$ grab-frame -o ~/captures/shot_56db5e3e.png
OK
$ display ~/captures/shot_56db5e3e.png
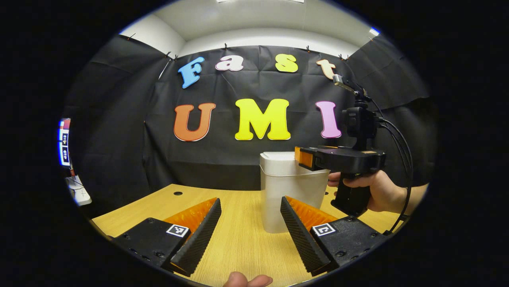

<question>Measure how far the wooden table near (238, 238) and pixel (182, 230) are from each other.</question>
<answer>31.8 cm</answer>
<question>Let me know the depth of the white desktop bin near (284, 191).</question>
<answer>28.0 cm</answer>
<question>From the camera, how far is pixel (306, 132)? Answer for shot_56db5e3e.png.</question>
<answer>76.1 cm</answer>
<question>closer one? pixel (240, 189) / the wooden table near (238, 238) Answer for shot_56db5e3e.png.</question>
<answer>The wooden table near (238, 238)</answer>
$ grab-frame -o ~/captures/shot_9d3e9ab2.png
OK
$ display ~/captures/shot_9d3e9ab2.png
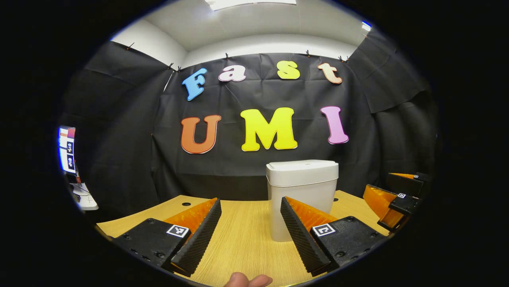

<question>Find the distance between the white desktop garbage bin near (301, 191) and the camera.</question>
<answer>25.4 cm</answer>
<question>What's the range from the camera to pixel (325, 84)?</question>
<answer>73.7 cm</answer>
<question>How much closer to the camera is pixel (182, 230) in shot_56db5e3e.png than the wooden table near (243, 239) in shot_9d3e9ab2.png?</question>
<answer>23.4 cm</answer>
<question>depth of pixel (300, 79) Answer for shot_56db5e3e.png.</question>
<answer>75.6 cm</answer>
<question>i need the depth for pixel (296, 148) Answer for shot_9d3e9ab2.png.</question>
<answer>73.2 cm</answer>
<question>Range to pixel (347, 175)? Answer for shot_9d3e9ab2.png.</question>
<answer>64.4 cm</answer>
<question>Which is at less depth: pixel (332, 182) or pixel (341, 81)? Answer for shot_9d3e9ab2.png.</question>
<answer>Pixel (332, 182)</answer>
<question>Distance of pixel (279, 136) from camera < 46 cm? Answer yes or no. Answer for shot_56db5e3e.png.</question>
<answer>No</answer>
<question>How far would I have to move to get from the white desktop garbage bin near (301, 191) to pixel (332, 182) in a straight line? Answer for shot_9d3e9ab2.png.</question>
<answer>8.3 cm</answer>
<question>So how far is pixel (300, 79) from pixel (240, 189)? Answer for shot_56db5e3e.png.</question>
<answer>92.1 cm</answer>
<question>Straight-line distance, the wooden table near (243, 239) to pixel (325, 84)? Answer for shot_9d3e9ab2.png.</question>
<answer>112.8 cm</answer>
